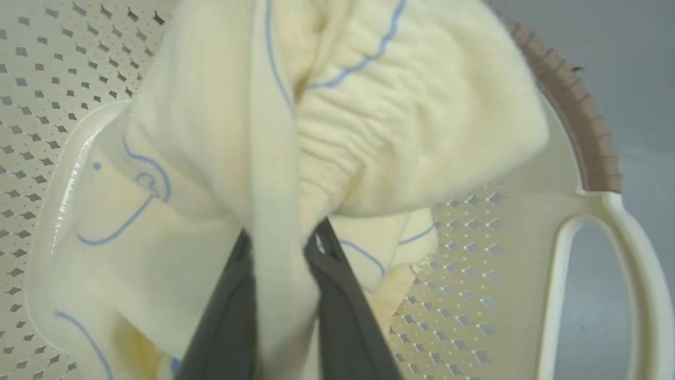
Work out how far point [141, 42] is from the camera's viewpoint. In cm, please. That's 16.8 cm.
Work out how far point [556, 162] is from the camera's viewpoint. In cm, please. That's 13.5 cm.
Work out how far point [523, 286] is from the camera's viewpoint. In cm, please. That's 14.1 cm.
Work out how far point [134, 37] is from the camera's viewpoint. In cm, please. That's 16.4 cm.
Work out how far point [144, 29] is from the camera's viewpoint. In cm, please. That's 15.9 cm.
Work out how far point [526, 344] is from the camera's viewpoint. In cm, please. That's 13.5 cm.
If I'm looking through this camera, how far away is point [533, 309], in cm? About 13.5 cm.
